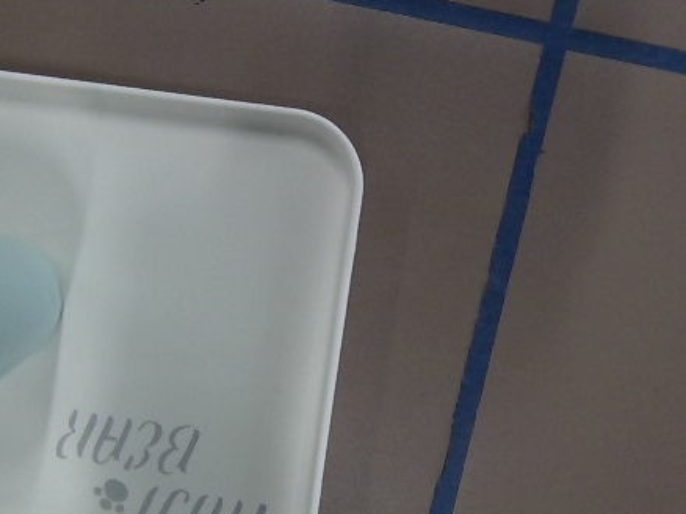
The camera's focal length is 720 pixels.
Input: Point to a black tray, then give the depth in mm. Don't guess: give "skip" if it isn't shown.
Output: skip
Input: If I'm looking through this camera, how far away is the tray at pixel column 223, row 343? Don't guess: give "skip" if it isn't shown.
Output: Looks like 328 mm.
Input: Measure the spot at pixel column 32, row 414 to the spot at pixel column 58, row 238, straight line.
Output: I'd say 83 mm.
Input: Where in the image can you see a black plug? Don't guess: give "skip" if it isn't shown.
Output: skip
